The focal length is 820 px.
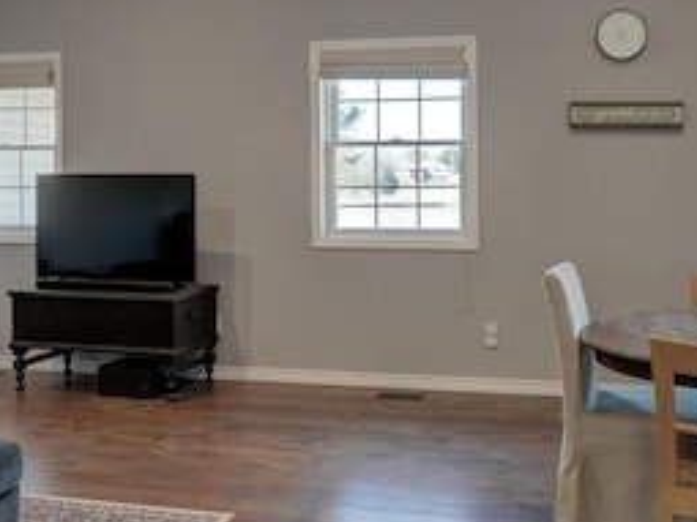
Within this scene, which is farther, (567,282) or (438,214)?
(438,214)

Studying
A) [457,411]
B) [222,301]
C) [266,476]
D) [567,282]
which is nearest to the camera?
[567,282]

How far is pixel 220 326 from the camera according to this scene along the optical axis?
563cm

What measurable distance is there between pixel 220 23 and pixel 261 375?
7.63ft

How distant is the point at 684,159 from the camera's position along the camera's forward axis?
4592mm

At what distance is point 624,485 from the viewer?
283 cm

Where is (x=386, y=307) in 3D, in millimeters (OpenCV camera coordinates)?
(266, 280, 5264)

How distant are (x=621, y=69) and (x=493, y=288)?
1537mm

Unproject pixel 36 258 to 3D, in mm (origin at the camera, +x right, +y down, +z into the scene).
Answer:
(-2003, -46, 5728)

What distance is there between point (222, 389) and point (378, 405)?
1073 millimetres

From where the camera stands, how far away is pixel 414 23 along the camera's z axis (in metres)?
5.03

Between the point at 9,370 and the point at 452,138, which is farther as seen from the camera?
the point at 9,370

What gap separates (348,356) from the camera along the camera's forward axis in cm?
537

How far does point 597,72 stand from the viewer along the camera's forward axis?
4696 mm

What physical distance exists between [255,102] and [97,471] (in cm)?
248

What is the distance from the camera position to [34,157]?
6.07 meters

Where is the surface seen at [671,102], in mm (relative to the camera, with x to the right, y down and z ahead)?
(1903, -933, 4570)

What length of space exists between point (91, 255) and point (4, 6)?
6.41ft

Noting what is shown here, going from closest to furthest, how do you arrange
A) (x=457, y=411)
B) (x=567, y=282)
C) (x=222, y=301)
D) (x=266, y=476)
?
(x=567, y=282)
(x=266, y=476)
(x=457, y=411)
(x=222, y=301)

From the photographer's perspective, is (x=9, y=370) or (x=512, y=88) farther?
(x=9, y=370)

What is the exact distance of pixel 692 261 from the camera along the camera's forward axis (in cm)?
463

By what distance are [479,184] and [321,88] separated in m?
1.21

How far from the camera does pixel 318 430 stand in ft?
14.6
